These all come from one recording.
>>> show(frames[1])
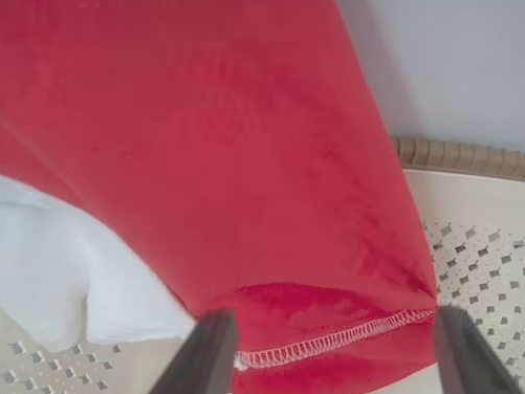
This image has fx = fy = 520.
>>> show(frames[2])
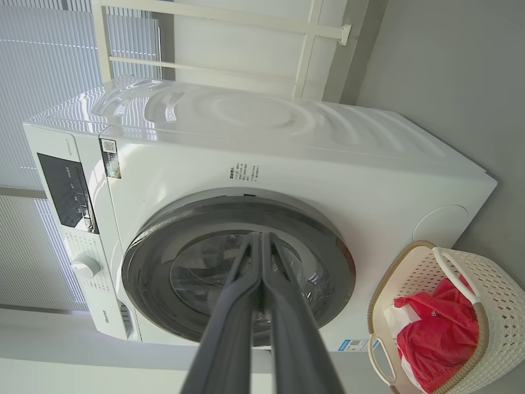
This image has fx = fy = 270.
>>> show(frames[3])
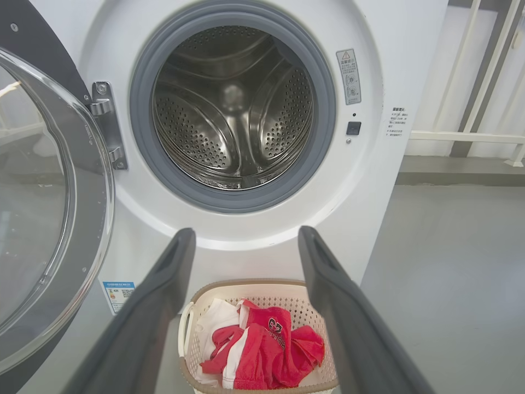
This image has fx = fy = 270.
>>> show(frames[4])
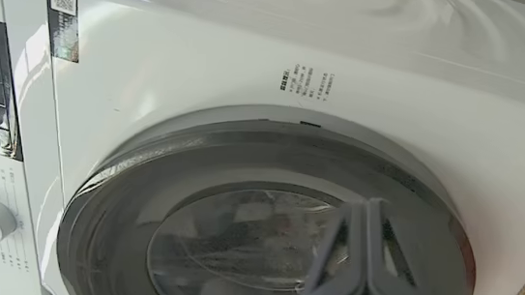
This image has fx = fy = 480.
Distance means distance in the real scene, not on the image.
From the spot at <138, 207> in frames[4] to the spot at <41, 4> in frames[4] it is 20.0 centimeters.
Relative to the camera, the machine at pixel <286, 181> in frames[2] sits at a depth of 43.2 centimeters.
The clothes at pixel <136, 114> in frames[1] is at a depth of 12.6 centimeters.
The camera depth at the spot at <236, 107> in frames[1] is 12.3 centimeters.
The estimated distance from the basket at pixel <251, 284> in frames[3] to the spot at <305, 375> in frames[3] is 17.9 centimeters.
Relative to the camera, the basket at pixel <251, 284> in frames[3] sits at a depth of 54.7 centimeters.
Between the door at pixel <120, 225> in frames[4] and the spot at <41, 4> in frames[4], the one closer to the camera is the spot at <41, 4> in frames[4].
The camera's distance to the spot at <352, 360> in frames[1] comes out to 18.2 centimeters.
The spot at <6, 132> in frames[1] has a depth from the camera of 13.2 centimeters.
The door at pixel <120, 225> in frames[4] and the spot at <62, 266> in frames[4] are 8.8 centimeters apart.
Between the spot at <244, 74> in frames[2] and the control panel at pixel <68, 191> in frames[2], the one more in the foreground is the control panel at pixel <68, 191> in frames[2].
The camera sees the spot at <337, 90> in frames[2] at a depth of 104.9 centimeters.
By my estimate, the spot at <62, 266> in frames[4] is 54.2 centimeters from the camera.
